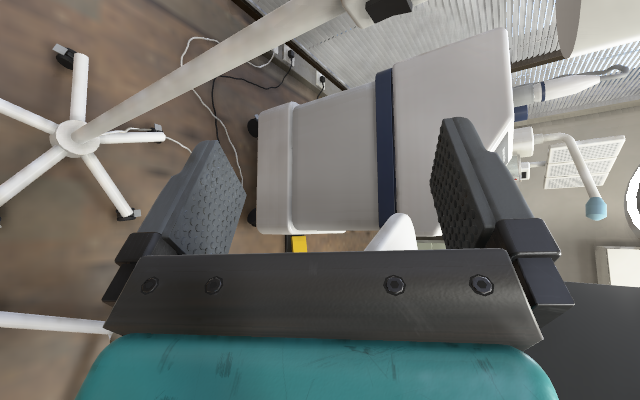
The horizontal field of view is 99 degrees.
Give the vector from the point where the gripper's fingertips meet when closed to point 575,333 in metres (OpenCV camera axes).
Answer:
(0.214, 0.131, 0.105)

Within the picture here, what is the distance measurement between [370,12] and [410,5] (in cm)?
3.1

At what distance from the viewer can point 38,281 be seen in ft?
2.086

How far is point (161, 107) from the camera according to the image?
35.09 inches

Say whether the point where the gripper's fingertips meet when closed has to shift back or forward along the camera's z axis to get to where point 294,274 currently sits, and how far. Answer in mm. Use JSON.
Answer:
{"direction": "back", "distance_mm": 64}

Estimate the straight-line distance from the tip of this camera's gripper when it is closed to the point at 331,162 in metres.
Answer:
0.780

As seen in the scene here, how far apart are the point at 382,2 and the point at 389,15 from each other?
1.6 cm

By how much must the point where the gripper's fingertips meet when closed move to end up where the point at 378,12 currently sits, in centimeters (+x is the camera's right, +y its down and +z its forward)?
(4.3, -13.4, 9.3)

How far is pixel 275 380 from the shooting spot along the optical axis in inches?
2.05

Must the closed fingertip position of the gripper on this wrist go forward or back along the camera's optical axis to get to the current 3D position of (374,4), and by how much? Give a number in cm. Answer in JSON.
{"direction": "forward", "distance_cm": 8.5}

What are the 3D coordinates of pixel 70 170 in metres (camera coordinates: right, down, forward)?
(-0.628, -0.074, 0.695)

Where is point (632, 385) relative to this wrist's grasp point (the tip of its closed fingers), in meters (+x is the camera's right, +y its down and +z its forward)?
(0.210, 0.145, 0.059)

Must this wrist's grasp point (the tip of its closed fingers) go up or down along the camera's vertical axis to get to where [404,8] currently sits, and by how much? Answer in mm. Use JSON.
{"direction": "up", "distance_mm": 132}

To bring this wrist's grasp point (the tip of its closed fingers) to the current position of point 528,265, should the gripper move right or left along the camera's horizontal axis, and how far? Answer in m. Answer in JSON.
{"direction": "right", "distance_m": 0.046}

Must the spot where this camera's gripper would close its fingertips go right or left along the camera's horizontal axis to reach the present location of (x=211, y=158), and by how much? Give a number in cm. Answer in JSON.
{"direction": "left", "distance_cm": 5.0}

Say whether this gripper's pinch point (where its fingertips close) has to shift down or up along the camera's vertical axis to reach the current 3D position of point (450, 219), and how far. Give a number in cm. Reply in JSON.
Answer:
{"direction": "down", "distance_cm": 2.5}

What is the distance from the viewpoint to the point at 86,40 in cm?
73.8

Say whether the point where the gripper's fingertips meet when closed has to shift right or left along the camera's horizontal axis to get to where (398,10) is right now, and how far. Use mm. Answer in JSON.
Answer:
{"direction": "right", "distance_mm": 58}

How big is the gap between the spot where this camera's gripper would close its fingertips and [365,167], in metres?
0.718

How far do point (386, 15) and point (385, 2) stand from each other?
0.045 ft
